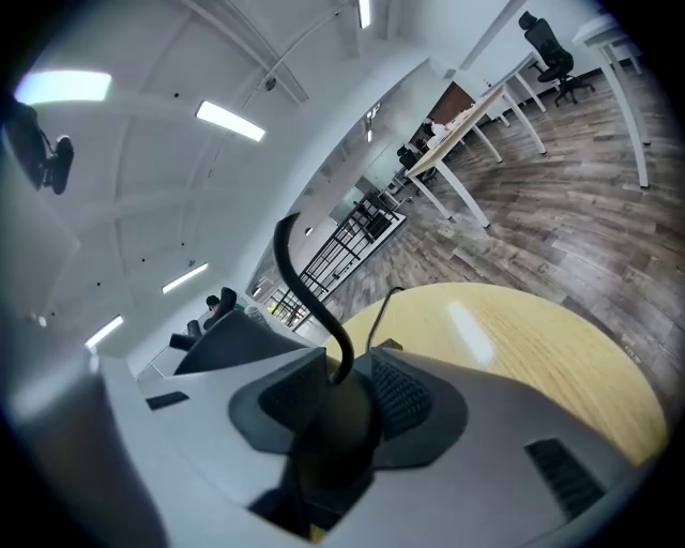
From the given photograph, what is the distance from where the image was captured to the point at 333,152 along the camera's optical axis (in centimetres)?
290.9

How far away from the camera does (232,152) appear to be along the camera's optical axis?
2.367 meters

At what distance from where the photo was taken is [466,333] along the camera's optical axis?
0.128 metres

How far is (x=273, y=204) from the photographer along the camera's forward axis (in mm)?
3461

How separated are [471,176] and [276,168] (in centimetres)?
372.4

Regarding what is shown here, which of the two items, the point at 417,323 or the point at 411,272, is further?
the point at 411,272

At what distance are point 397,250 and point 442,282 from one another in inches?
52.34

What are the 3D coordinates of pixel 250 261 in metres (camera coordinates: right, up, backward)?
(-2.605, 0.232, -4.192)

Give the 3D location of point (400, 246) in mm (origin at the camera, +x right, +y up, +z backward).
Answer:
(916, 371, -2484)

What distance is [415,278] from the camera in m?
1.554

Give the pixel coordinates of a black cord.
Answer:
[299,286]

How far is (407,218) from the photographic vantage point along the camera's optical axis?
10.567 feet

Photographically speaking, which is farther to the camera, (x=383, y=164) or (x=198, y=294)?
(x=383, y=164)

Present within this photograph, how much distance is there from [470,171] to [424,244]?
1632mm

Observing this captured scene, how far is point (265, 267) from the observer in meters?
5.068

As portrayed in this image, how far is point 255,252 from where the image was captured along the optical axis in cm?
403.6

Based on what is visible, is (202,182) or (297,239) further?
(297,239)

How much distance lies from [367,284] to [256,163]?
360.4cm
